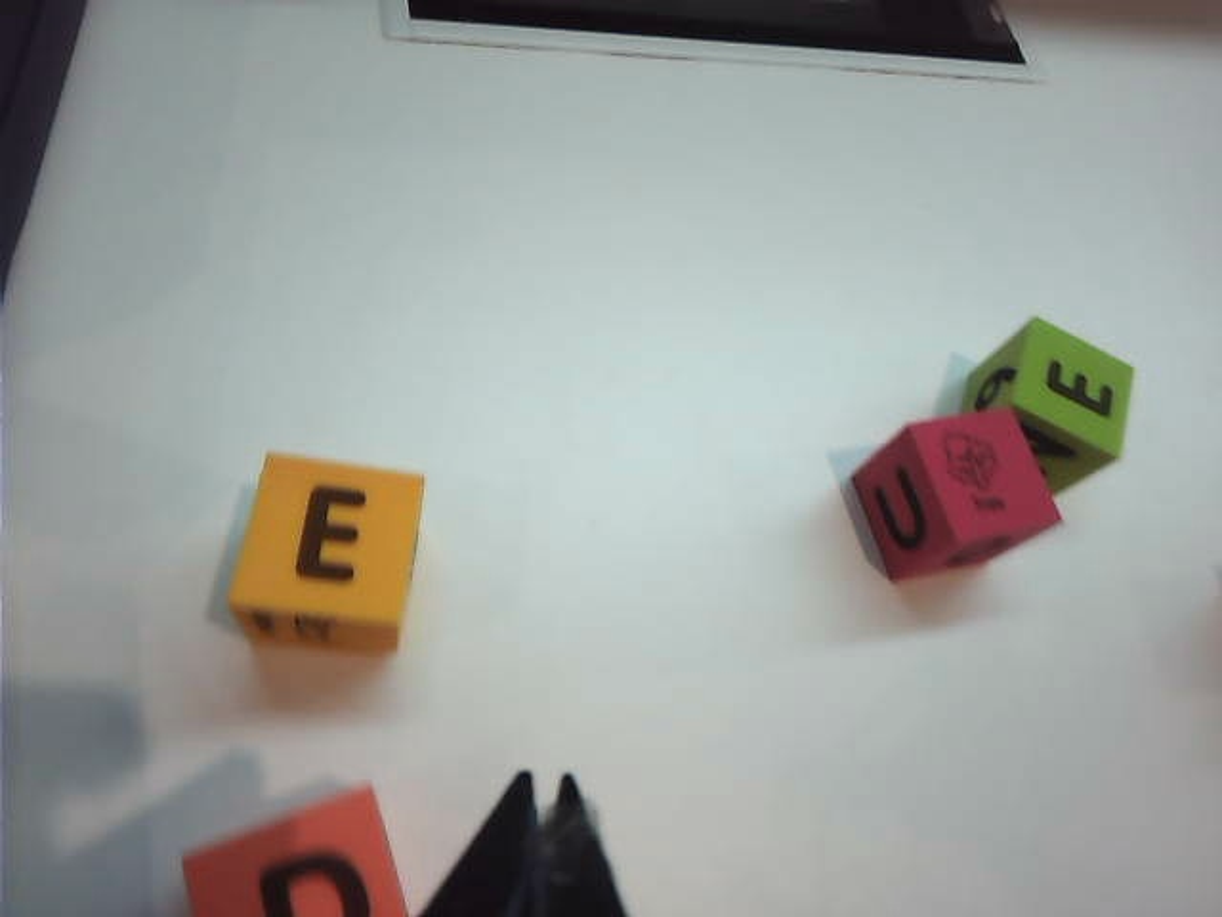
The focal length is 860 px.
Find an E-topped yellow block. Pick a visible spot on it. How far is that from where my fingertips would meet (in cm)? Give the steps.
Where the fingertips would meet: pixel (542, 808), depth ≈ 9.5 cm
E-topped yellow block: pixel (329, 549), depth ≈ 27.2 cm
Ahead = object depth - fingertip depth = 27.2 - 9.5 = 17.7 cm
Right of the fingertips ≈ -8.4 cm
Down from the fingertips ≈ -1.0 cm
Straight-line distance = √(ahead² + right² + down²) = √(17.7² + (-8.4)² + (-1.0)²) = 19.6 cm
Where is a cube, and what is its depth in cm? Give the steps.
Location: (1066, 390)
Edge pixels: (1002, 346), (1119, 453)
Size in the image = √((1119 - 1002)² + (453 - 346)²) = 159 px
Real size ≈ 6.7 cm
Depth = focal length × real size / size in the image = 860 × 6.7 / 159 = 36.2 cm
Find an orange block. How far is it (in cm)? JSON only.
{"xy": [319, 860], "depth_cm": 23.5}
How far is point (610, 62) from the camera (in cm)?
46.3
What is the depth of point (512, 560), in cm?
33.6
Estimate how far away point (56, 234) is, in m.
0.35
